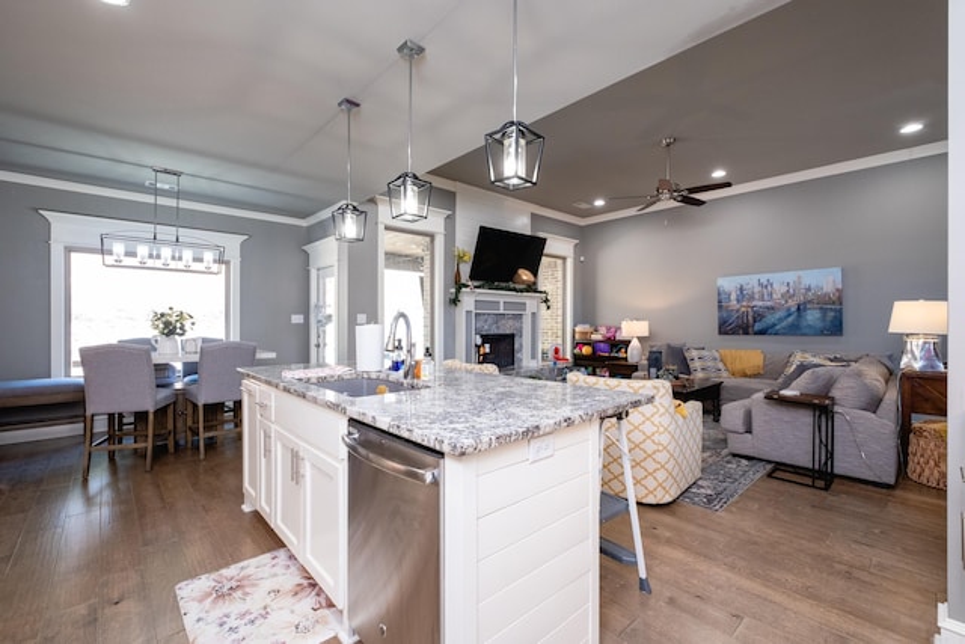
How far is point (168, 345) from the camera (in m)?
4.035
